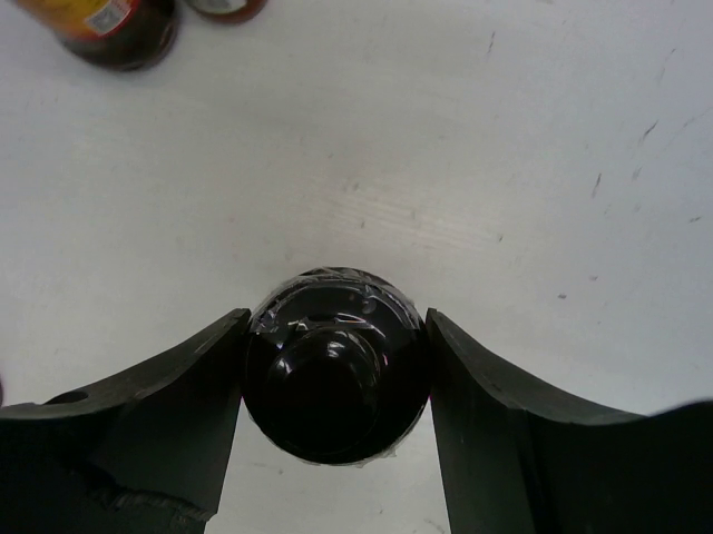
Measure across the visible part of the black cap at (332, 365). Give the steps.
Real size ~ 5.2 cm
Opposite edges: (246, 356), (428, 376)
Size in the image = sqrt((428 - 246)**2 + (376 - 356)**2) = 183 px
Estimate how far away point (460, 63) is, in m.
0.254
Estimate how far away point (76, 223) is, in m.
0.256
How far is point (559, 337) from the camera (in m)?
0.263
